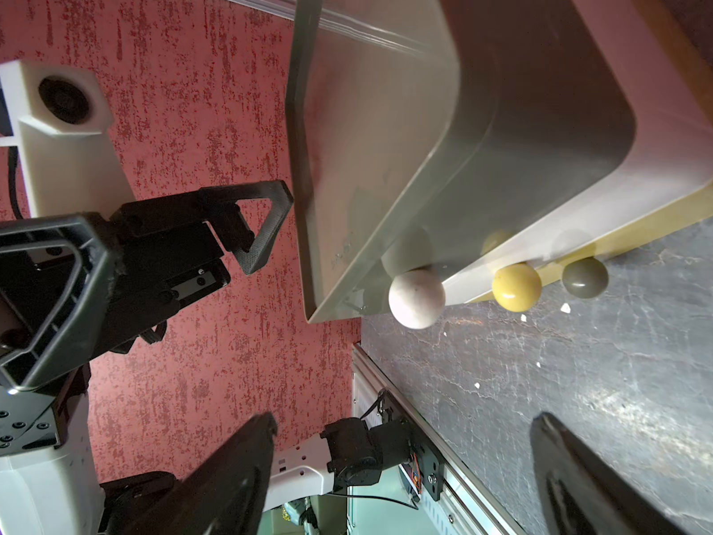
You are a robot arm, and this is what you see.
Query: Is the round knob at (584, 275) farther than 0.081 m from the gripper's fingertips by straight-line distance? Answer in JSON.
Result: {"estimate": true}
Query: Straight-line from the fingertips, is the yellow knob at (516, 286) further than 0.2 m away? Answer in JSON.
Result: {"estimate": false}
